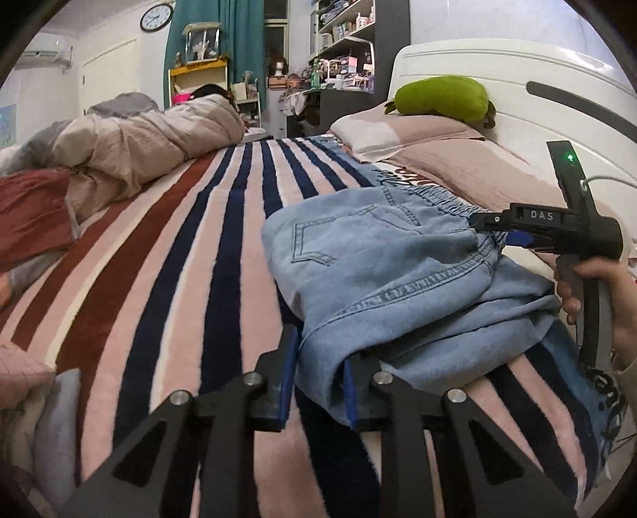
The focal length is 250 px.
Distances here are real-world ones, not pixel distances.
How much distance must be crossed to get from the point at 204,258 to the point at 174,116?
2.327 ft

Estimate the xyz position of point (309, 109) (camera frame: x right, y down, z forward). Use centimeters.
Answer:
(-4.9, -110.5, 144.3)

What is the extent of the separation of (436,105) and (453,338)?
81.8 centimetres

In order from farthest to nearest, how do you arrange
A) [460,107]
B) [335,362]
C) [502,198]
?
[460,107] > [502,198] > [335,362]

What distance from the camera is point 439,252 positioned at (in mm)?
157

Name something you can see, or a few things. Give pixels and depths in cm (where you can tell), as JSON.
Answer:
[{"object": "white headboard", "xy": [518, 80]}, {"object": "bundled beige duvet", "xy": [147, 140], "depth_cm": 48.0}, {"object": "pink pillow", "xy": [398, 136], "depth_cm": 63.2}]

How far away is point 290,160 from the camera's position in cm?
68.2

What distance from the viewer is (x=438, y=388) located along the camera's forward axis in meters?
0.121

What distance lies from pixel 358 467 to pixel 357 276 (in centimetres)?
11.3

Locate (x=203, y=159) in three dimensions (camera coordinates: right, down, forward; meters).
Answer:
(-0.405, -0.391, 0.748)

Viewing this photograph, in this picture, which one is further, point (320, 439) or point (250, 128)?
point (250, 128)

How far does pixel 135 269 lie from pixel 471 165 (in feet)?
2.183

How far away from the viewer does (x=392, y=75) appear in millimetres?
1070

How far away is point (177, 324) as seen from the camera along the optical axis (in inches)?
7.29

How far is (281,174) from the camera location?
1.826 feet

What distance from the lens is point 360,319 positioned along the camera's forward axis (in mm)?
110

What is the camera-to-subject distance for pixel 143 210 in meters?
0.402

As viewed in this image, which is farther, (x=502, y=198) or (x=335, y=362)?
(x=502, y=198)
